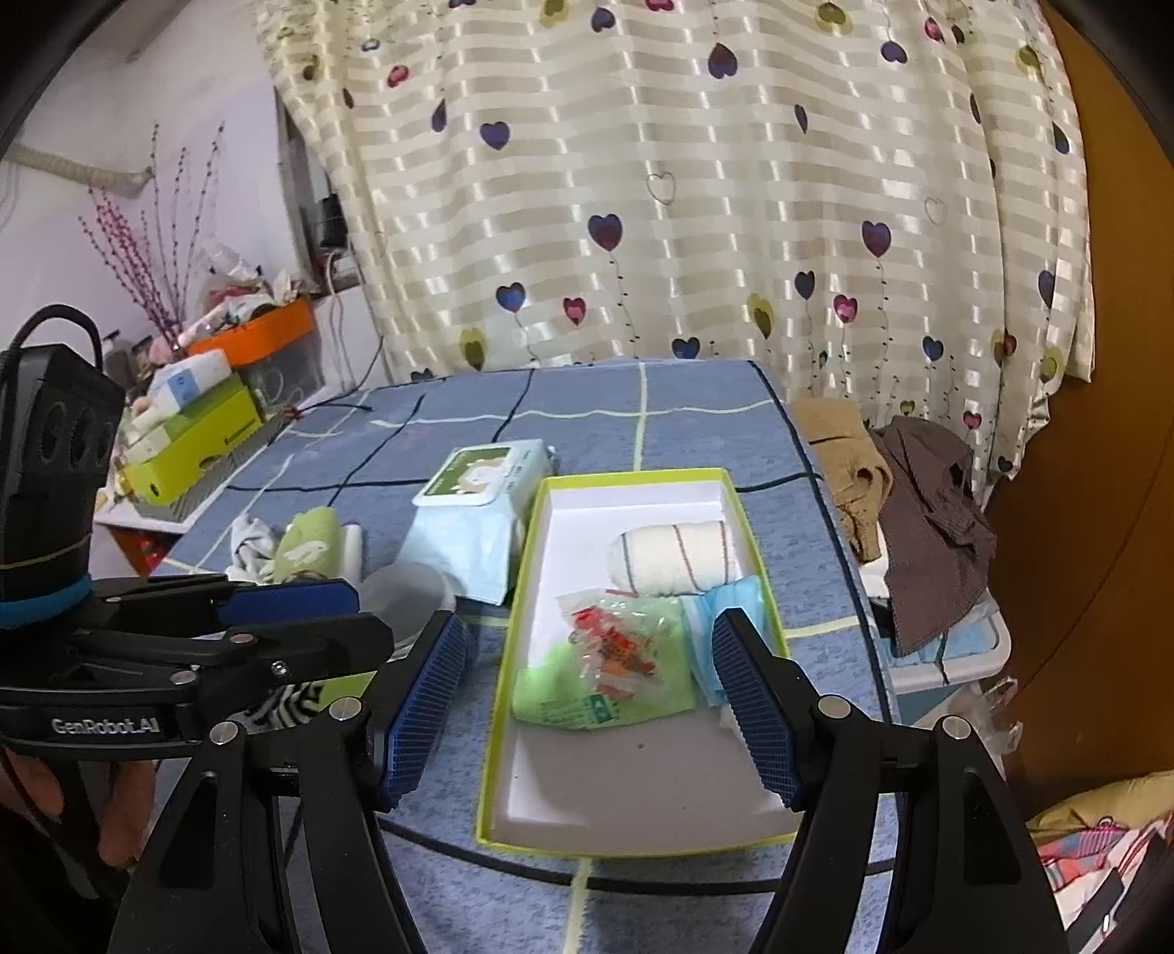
Need the towel roll's length.
Answer: ~8.0cm
Measured side to side, is the towel roll larger than 8.9cm? Reply YES or NO.
Answer: NO
In this picture, how far from the camera is the towel roll?
Answer: ~27.0cm
